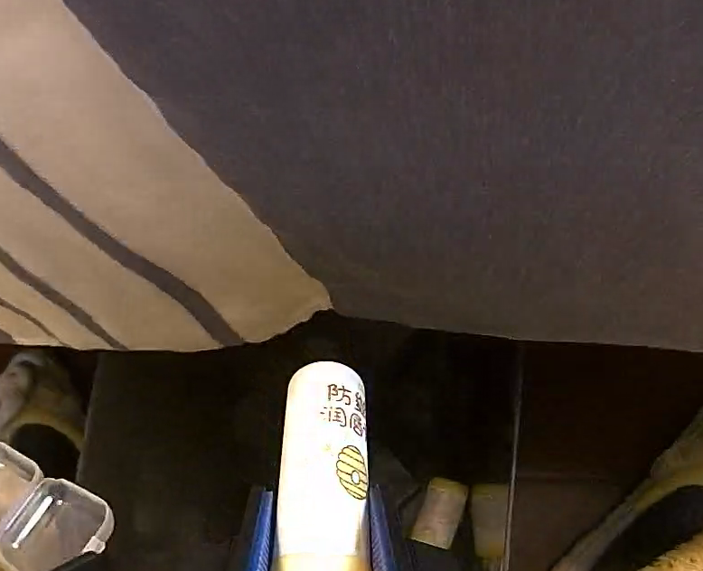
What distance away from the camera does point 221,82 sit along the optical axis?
0.305 ft

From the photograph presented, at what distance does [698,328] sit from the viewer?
156 millimetres

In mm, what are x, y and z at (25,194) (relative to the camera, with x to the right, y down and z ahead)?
(-85, -27, 128)

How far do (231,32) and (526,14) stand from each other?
4.5 cm

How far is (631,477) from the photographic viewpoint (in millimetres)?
356

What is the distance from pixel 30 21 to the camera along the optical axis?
0.252 ft

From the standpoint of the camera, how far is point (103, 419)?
0.238 m

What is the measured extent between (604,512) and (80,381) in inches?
18.64

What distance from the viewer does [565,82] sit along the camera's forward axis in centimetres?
8.1

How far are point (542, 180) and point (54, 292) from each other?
0.553 ft

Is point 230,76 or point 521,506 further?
point 521,506

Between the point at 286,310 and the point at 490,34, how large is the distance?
0.145m

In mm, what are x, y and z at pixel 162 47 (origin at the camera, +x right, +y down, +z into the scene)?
(-31, -41, 85)

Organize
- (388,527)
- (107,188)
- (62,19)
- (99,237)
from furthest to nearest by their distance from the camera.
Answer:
(99,237)
(107,188)
(388,527)
(62,19)

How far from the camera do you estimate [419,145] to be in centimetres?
10.3

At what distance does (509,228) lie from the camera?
4.94 inches

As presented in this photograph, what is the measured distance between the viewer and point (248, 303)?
0.193m

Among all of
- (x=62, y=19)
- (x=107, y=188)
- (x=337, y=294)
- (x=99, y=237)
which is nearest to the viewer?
(x=62, y=19)

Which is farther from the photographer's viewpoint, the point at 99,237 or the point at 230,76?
the point at 99,237

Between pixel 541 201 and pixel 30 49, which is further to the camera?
pixel 541 201

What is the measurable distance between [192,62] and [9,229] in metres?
0.097

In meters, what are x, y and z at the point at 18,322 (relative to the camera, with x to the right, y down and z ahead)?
(-0.158, 0.013, 0.232)

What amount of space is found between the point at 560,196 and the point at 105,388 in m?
0.218
